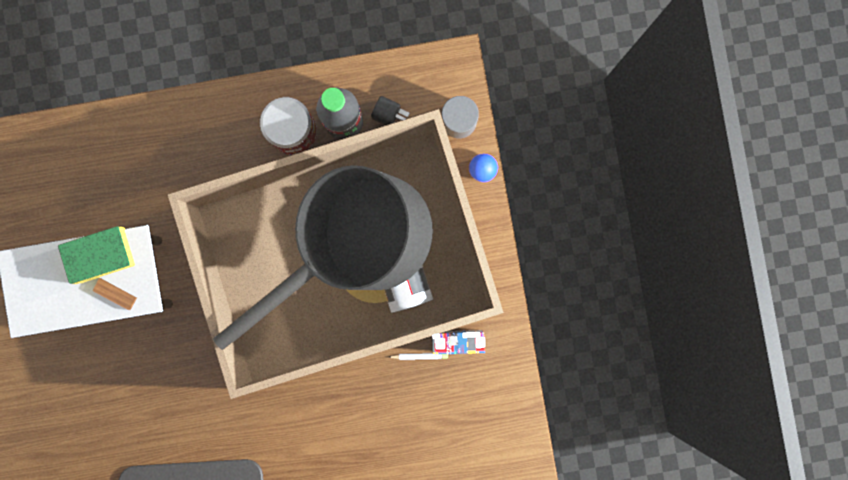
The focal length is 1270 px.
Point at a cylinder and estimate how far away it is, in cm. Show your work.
Position in the image: (460, 116)
Opposite edges: (460, 96), (460, 138)
Span in the image = 138 - 96 = 42 px
Physical span ≈ 6.2 cm
Distance from the camera = focal length · physical span / span in the image = 1270 · 6.2 / 42 = 187.5 cm
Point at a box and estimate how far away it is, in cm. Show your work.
Position in the image: (458, 342)
Opposite edges: (432, 343), (483, 341)
Span in the image = √((483 - 432)² + (343 - 341)²) = 51 px
Physical span ≈ 7.5 cm
Distance from the camera = focal length · physical span / span in the image = 1270 · 7.5 / 51 = 186.8 cm
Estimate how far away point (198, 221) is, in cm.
191.4
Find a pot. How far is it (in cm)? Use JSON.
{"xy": [351, 239], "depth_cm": 183.0}
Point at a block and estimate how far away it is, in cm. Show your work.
Position in the image: (115, 294)
Opposite edges: (96, 284), (133, 304)
Span in the image = √((133 - 96)² + (304 - 284)²) = 42 px
Physical span ≈ 5.9 cm
Distance from the camera = focal length · physical span / span in the image = 1270 · 5.9 / 42 = 178.4 cm
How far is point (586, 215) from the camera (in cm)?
279.8
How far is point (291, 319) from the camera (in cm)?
194.9
